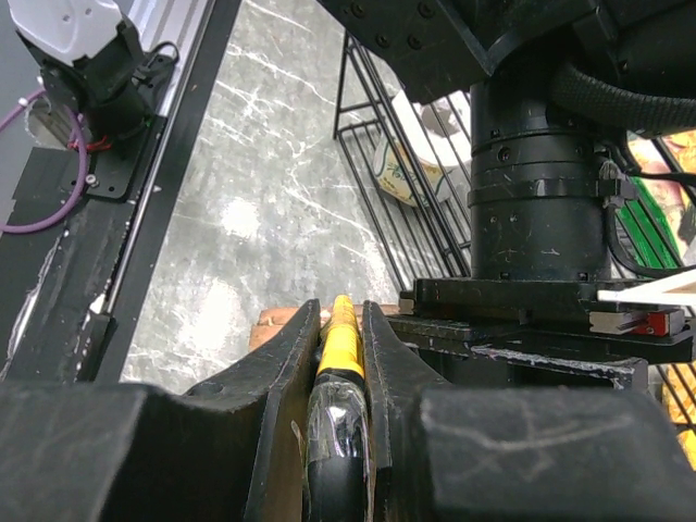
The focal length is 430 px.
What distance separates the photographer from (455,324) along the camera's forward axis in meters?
0.166

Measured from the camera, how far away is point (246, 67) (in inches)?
21.38

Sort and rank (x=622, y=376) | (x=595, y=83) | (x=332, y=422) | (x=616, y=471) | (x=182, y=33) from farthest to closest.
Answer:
(x=182, y=33)
(x=595, y=83)
(x=622, y=376)
(x=332, y=422)
(x=616, y=471)

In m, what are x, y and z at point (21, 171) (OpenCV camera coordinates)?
(-0.366, -0.095, 0.462)

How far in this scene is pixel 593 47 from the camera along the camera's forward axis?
0.138m

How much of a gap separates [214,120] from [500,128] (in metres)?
0.426

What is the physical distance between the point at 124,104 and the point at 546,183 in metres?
0.442

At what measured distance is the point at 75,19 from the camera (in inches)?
12.91

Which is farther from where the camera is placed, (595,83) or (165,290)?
(165,290)

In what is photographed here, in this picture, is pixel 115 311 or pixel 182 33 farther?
pixel 182 33

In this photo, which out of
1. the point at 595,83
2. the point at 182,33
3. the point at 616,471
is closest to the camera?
the point at 616,471

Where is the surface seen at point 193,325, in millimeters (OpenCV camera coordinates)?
(-165, 68, 430)

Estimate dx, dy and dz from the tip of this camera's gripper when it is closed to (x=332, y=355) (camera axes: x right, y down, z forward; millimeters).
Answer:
(0, 4, -48)

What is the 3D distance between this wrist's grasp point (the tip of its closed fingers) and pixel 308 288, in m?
0.309

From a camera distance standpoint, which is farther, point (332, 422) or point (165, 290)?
point (165, 290)

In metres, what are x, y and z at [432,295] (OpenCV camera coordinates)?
(0.033, 0.016, 0.184)

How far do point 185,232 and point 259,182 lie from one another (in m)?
0.099

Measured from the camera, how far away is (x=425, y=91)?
6.63 inches

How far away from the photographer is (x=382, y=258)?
0.474 m

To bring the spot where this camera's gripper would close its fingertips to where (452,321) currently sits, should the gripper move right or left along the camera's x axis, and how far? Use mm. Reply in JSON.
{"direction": "right", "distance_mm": 45}

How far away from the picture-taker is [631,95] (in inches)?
5.43

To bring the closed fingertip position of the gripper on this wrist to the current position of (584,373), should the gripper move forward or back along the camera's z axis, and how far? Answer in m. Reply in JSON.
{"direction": "back", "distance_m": 0.022}

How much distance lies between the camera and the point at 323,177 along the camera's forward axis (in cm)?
50.1

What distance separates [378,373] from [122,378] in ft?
1.335

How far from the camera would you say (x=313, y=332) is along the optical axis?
0.391ft

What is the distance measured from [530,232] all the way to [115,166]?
459 mm

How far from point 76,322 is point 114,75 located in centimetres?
24.0
